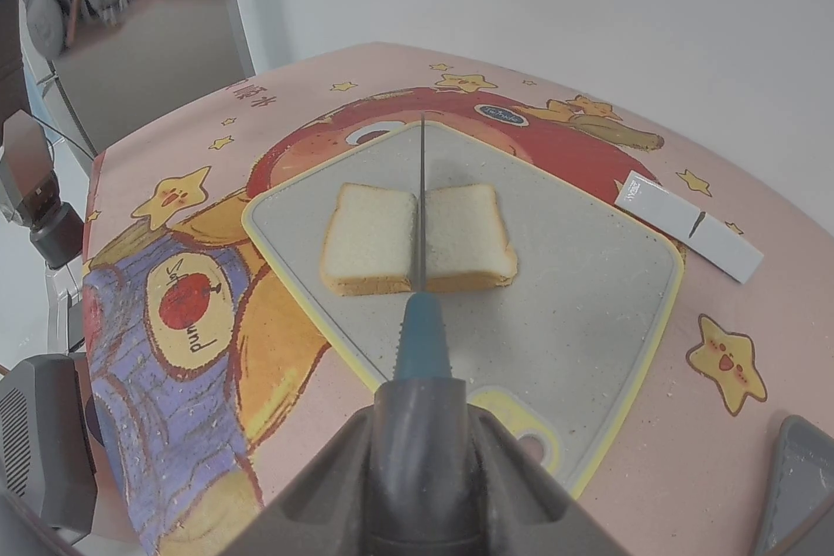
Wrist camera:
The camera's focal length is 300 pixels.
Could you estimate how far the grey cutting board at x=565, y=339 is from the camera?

Maybe 141 millimeters.

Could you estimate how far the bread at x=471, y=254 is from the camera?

Maybe 165 millimeters.

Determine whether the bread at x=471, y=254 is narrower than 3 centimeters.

Nope

